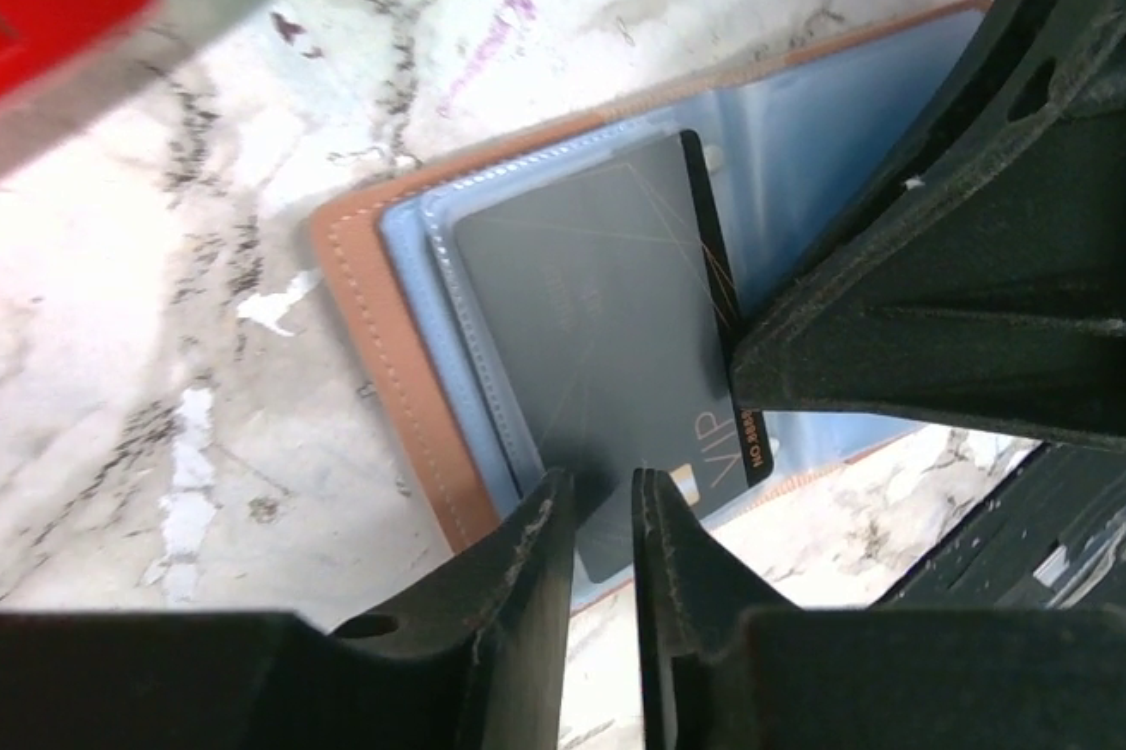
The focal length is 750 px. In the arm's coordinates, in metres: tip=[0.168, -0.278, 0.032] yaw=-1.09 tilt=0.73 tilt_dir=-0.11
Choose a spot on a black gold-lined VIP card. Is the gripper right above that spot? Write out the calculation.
Black gold-lined VIP card: pixel (593, 258)
Spot straight below the gripper: (593, 472)
Offset right in the picture ≈ 0.001 m
Offset up in the picture ≈ 0.045 m
Picture right, in the arm's axes = (cos(yaw), sin(yaw)) = (cos(-1.09), sin(-1.09)) = (0.462, -0.887)
Picture up, in the arm's axes = (-sin(yaw), cos(yaw)) = (0.887, 0.462)
Move = offset right × picture right + offset up × picture up = 0.001 × (0.462, -0.887) + 0.045 × (0.887, 0.462) = (0.040, 0.020) m
Target = tip + move = (0.168, -0.278) + (0.040, 0.020) = (0.208, -0.258) m
Length of the move = √(0.040² + 0.020²) = 0.045 m
Lined up (within 0.02 m)? 0.045 ≥ 0.02, so no
